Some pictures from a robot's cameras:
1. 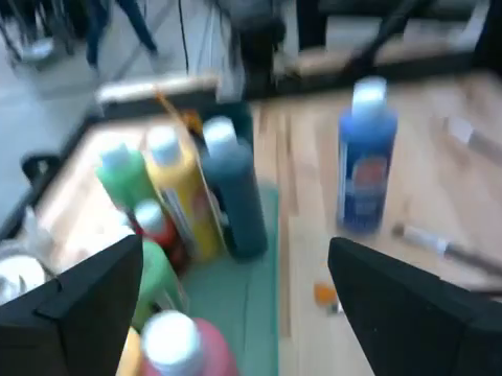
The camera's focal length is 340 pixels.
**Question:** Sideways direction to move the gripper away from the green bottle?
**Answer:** right

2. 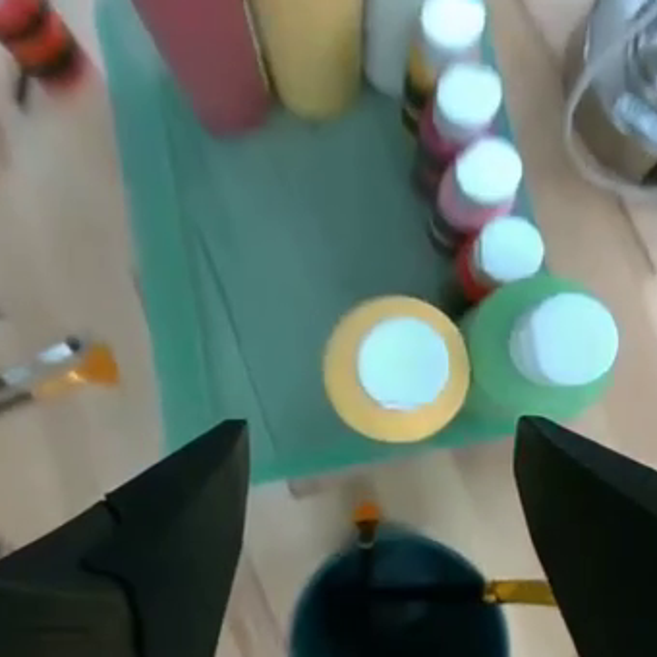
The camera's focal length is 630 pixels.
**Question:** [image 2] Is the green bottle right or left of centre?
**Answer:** right

